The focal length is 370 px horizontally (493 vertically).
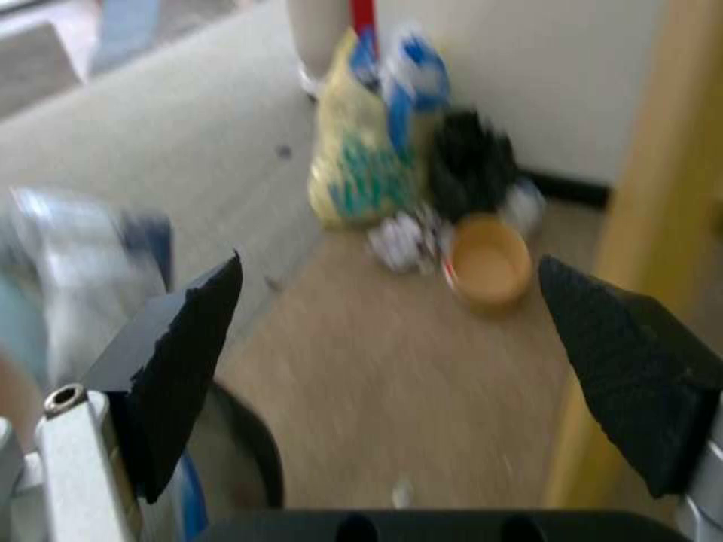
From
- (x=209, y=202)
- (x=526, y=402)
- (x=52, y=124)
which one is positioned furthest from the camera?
(x=52, y=124)

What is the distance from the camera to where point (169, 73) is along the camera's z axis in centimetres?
207.4

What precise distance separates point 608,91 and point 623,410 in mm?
788

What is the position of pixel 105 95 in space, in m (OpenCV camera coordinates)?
(-1.377, -0.715, 1.951)

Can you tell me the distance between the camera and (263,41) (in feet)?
7.29

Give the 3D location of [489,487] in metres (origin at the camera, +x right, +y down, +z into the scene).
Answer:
(0.174, 0.219, 0.495)

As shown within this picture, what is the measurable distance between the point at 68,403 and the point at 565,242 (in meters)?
0.85

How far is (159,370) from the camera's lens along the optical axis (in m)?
0.08

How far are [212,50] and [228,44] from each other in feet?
0.35

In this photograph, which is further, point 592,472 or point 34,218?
point 592,472

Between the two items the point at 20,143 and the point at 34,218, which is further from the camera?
the point at 20,143

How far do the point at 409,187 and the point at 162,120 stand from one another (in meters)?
1.28

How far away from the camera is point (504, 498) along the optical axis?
0.48 m

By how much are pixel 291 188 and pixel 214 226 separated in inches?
9.13

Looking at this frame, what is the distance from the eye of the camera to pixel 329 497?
519 millimetres

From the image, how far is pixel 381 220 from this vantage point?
34.35 inches

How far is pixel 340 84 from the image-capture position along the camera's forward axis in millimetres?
817

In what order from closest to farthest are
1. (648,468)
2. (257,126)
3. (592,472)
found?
(648,468) → (592,472) → (257,126)

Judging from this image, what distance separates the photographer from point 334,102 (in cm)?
83.1

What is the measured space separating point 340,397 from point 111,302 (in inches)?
17.83

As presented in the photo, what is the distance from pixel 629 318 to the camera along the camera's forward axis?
0.09 meters

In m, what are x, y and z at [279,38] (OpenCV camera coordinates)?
(-0.490, -1.053, 2.188)

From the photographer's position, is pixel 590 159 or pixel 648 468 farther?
pixel 590 159
